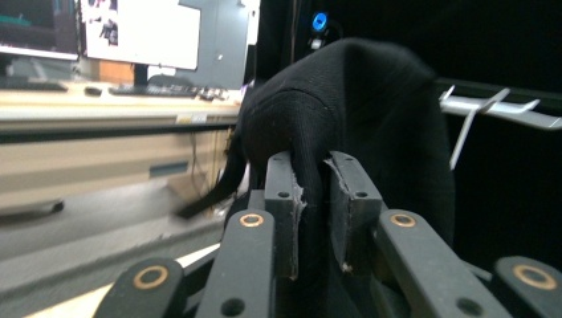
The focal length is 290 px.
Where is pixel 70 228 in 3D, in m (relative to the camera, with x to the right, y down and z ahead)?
(-1.093, 0.360, 1.483)

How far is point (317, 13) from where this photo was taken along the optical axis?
1444 millimetres

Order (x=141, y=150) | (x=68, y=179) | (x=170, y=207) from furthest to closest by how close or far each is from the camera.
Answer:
(x=170, y=207) > (x=141, y=150) > (x=68, y=179)

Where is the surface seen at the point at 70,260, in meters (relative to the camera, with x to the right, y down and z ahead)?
(-0.951, 0.457, 1.290)

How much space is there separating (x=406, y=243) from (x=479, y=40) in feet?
3.86

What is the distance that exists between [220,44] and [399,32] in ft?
12.97

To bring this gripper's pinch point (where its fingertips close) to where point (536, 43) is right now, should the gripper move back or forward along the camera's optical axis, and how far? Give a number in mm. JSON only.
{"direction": "forward", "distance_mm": 740}

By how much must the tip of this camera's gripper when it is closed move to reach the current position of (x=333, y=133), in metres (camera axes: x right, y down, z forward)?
(0.013, -0.019, 0.012)

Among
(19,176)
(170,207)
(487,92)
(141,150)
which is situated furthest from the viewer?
(170,207)

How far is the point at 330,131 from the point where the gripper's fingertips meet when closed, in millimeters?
25

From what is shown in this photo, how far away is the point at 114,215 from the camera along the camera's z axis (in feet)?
5.41

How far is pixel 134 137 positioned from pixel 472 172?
1.24m

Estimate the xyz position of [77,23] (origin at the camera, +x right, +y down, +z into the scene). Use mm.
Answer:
(-963, -643, 1348)

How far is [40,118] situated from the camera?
39.76 inches

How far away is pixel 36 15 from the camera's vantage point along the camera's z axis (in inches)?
49.16

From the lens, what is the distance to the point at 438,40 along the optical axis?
3.470 ft

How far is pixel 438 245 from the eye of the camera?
0.06 metres

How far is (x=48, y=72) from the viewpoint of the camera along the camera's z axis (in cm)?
147.5

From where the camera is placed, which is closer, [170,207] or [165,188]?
[170,207]

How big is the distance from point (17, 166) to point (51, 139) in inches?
15.07

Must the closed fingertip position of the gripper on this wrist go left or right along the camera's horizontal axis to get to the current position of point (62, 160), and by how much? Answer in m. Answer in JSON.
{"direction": "left", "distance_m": 0.909}

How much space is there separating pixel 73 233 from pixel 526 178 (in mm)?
1947

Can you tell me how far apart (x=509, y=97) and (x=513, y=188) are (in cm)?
30.0

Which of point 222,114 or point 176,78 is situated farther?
point 176,78

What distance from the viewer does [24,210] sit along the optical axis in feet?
4.90

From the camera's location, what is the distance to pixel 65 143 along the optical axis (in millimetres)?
1164

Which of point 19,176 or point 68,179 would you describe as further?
point 68,179
